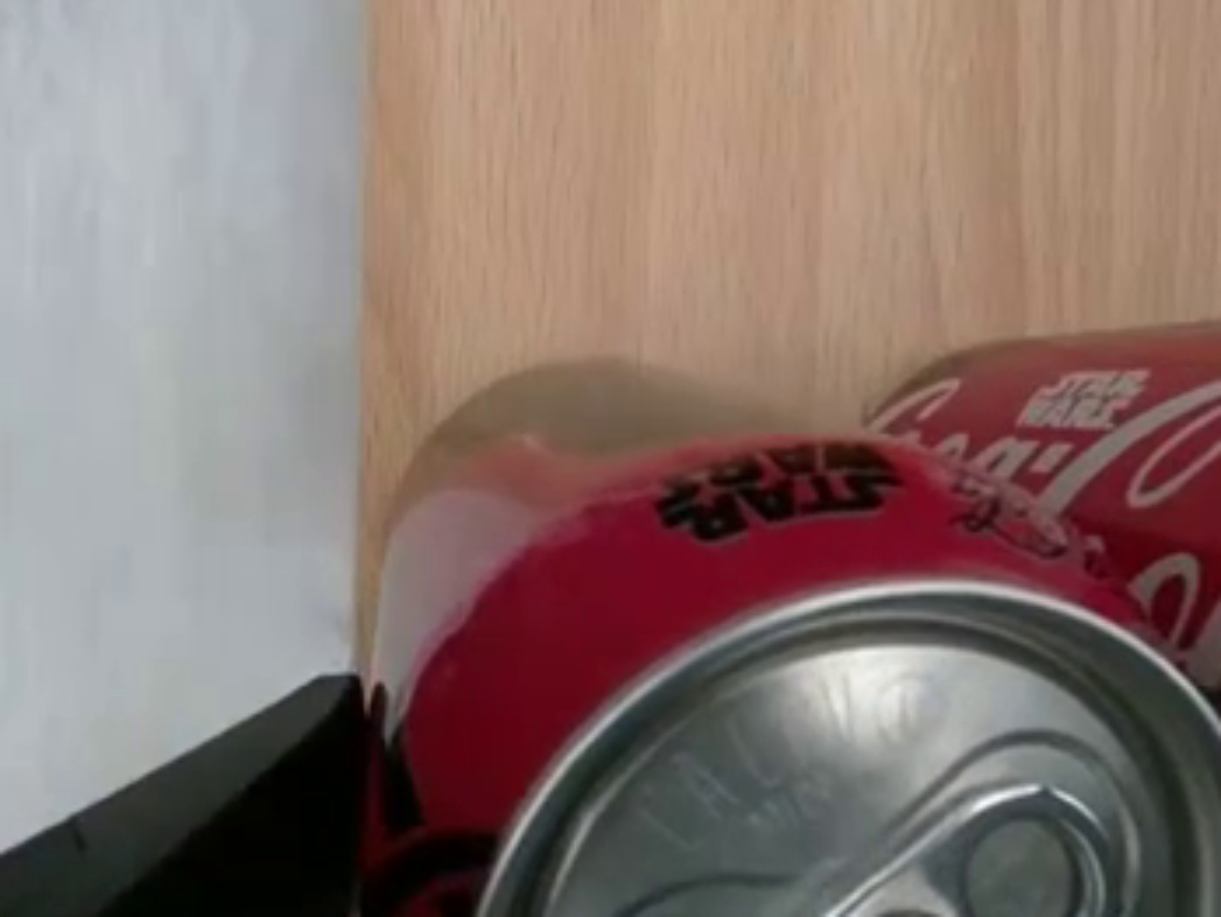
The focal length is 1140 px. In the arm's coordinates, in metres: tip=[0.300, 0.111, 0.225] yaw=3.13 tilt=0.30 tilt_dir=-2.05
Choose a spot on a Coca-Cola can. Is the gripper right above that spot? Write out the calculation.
Coca-Cola can: at (865, 876)
Going straight down, the gripper lands at: (740, 754)
Offset right in the image ≈ 0.000 m
Offset up in the image ≈ 0.001 m
Image right, in the arm's axes = (cos(yaw), sin(yaw)) = (cos(3.13), sin(3.13)) = (-1.000, 0.012)
Image up, in the arm's axes = (-sin(yaw), cos(yaw)) = (-0.012, -1.000)
Move = offset right × image right + offset up × image up = 0.000 × (-1.000, 0.012) + 0.001 × (-0.012, -1.000) = (0.000, -0.001) m
Target = tip + move = (0.300, 0.111) + (0.000, -0.001) = (0.300, 0.110) m
Distance to move = √(0.000² + (-0.001)²) = 0.001 m
Lined up (within 0.02 m)? 0.001 < 0.02, so yes
